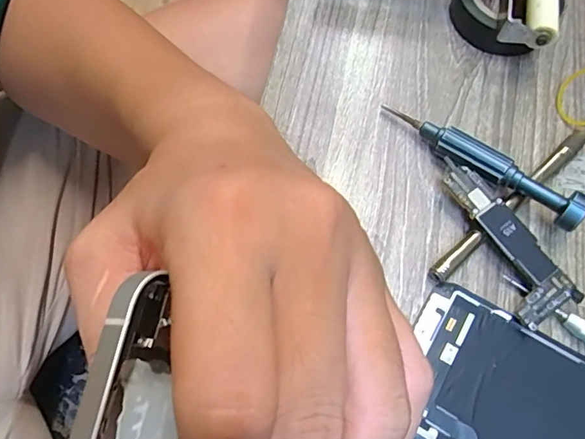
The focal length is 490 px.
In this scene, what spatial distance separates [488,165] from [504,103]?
0.167 feet

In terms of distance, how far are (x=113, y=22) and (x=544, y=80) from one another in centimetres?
23.8

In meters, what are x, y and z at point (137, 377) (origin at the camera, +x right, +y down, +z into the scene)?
(-0.037, 0.038, 0.119)

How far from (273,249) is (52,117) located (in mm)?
255

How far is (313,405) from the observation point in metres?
0.114

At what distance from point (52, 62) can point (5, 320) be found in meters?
0.198

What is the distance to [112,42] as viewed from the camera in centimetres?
26.1

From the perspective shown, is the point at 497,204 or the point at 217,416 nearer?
the point at 217,416

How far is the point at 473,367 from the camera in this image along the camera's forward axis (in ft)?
0.668

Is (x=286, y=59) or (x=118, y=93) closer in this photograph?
(x=118, y=93)

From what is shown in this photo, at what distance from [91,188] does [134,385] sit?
29.9 cm

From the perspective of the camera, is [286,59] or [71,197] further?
[71,197]

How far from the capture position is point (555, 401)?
19.9cm

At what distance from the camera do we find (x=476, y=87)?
260 millimetres

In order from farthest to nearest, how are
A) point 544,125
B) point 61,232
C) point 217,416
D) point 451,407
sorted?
point 61,232
point 544,125
point 451,407
point 217,416

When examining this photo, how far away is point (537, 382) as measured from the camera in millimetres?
202

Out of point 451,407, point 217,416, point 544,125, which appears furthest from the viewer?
point 544,125

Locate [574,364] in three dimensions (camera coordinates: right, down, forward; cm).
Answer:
(12.1, 6.2, 20.4)

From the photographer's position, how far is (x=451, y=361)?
8.01 inches

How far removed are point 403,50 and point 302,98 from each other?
0.065 m

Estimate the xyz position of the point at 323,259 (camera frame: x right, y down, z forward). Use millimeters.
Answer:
(8, 10, 126)

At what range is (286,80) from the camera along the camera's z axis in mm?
262

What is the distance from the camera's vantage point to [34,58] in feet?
0.946
